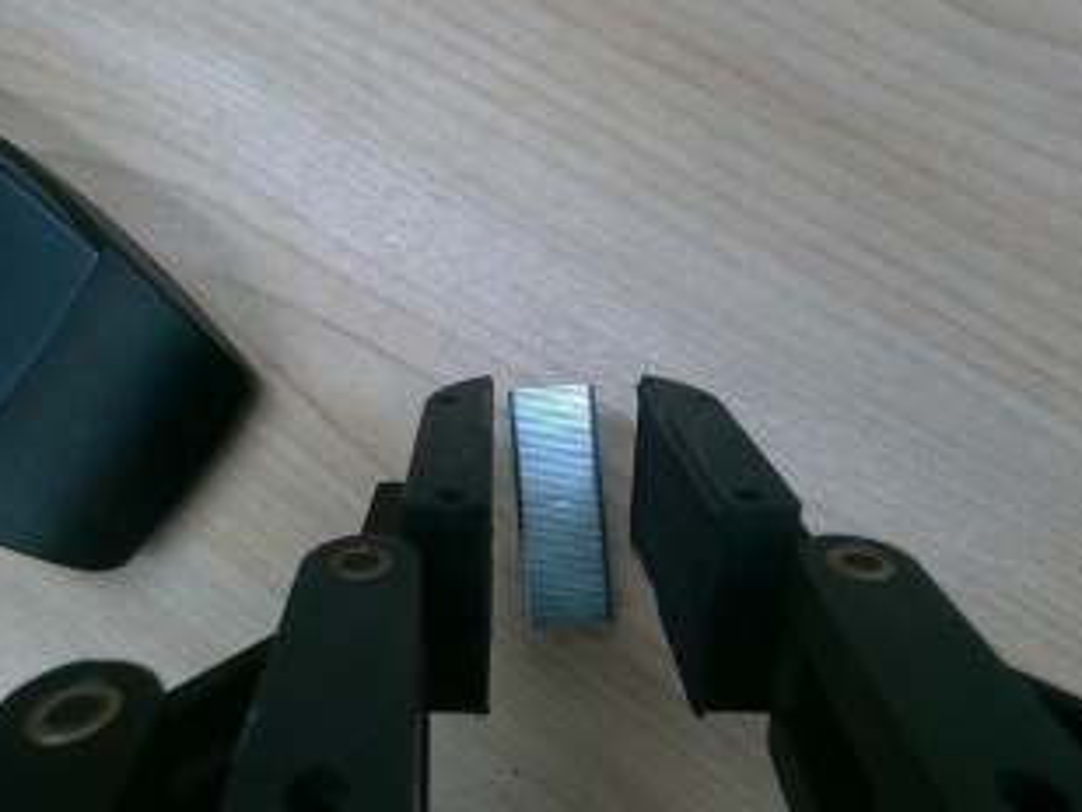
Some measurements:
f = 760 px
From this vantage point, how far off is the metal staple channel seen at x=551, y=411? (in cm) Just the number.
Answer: 9.9
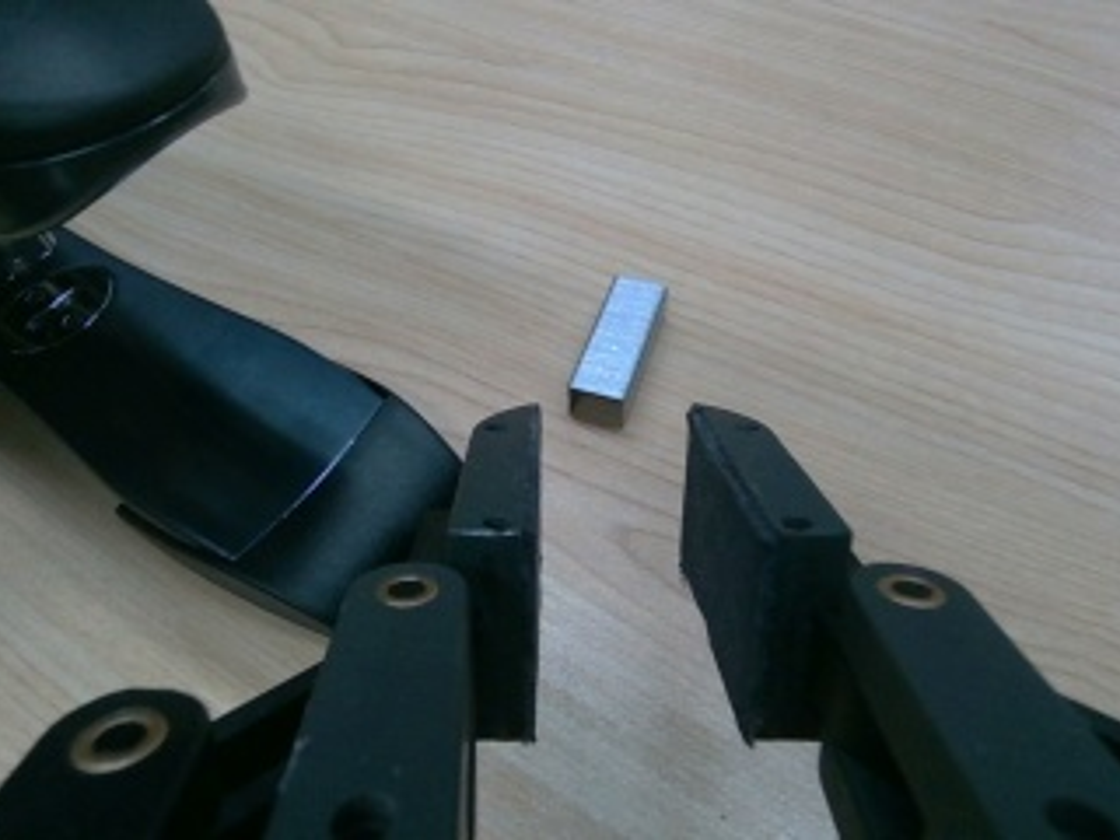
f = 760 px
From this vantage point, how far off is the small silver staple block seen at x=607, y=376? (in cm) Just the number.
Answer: 16.2
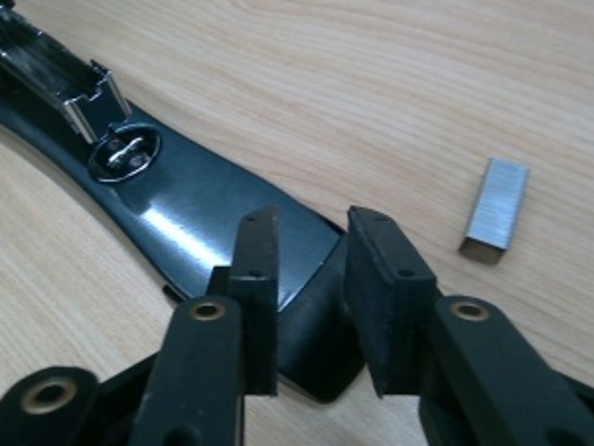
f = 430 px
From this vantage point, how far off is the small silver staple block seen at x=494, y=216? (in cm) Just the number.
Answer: 13.5
